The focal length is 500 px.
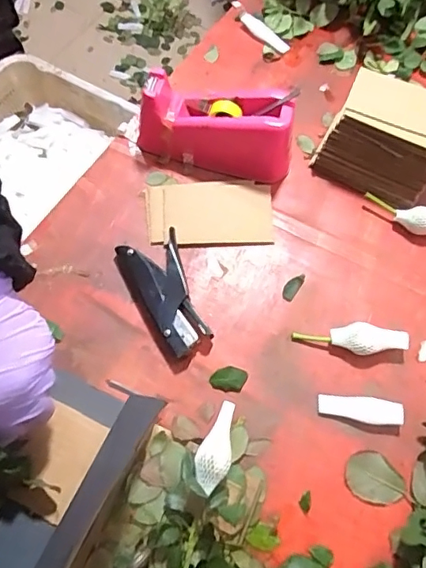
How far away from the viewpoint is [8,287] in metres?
0.375

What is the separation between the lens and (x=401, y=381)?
564 mm

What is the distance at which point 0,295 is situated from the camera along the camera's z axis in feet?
1.197

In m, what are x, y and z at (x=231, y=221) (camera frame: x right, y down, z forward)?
(0.024, -0.081, 0.626)

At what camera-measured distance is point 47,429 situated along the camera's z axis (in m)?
0.447

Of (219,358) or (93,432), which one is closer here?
(93,432)

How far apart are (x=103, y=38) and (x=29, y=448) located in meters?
1.690

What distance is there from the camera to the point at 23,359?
1.205ft

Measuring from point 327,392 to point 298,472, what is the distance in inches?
3.39

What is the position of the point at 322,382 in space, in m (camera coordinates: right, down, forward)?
(0.120, 0.106, 0.558)

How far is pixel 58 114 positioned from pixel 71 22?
0.693 meters

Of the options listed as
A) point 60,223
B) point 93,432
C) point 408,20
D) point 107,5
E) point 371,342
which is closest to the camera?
point 93,432

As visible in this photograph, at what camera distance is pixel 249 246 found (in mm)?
619

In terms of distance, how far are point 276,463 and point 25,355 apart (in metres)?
0.286

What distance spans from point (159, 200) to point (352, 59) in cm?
39.4

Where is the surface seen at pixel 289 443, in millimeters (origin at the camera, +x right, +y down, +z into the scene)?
(80, 162, 535)

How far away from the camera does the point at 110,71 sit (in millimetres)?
1686

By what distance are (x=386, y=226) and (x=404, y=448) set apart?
0.265 m

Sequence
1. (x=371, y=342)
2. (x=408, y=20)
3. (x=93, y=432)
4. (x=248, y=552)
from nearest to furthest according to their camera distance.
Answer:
1. (x=93, y=432)
2. (x=248, y=552)
3. (x=371, y=342)
4. (x=408, y=20)

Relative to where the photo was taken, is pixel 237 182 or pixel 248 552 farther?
pixel 237 182

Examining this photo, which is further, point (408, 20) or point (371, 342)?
point (408, 20)

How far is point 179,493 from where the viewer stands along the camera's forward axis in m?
0.487

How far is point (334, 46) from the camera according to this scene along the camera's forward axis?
29.39 inches
